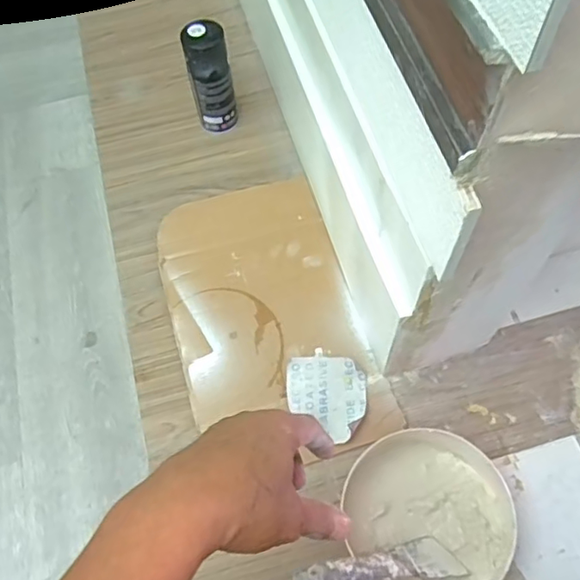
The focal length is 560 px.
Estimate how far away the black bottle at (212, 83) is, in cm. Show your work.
Opposite edges: (197, 19), (222, 132)
True size ≈ 18.0 cm
Size in pixels = √((222 - 197)² + (132 - 19)²) = 116 px
Distance from the camera = focal length · true size / size in pixels = 560 · 18.0 / 116 = 86.9 cm
